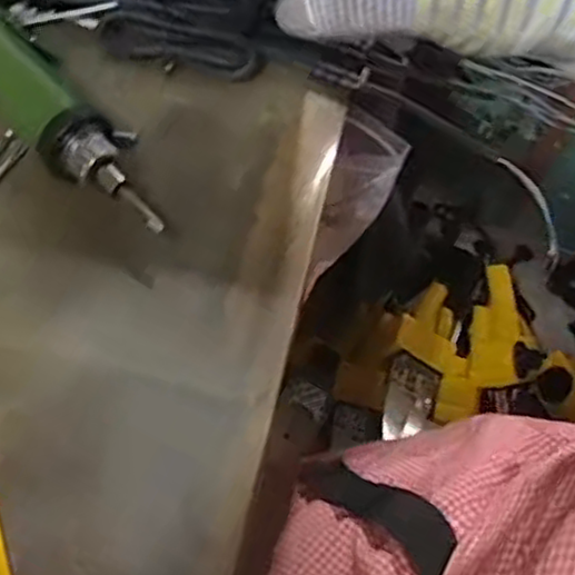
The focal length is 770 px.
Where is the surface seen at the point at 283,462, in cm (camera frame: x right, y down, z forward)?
(-0.9, 23.7, 104.9)

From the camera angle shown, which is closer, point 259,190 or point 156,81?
point 259,190

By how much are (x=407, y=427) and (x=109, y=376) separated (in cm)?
74.4

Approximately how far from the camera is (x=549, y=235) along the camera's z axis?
1491 millimetres

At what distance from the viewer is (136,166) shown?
44.0 centimetres

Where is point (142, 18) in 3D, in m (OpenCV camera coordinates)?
(-0.094, -0.173, 0.494)

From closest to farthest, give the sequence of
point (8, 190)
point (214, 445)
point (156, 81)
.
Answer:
1. point (214, 445)
2. point (8, 190)
3. point (156, 81)

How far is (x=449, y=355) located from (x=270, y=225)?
2.504 feet

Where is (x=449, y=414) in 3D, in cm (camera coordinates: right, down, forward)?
(21.1, 16.7, 103.2)

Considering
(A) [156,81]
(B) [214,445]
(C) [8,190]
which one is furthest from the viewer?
(A) [156,81]

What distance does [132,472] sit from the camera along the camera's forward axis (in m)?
0.332

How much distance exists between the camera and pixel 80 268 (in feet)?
1.273

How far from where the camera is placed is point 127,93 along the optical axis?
46.7cm

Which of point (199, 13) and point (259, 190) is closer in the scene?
point (259, 190)

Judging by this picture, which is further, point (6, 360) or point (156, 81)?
point (156, 81)

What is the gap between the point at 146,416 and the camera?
1.138ft

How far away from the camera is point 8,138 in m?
0.430

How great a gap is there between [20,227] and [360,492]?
0.253 meters

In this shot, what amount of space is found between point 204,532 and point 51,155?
20.9 cm

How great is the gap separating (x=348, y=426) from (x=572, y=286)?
1.759ft

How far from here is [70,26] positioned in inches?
19.62

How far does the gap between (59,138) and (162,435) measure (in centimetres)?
16.6

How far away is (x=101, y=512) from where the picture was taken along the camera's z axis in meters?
0.319
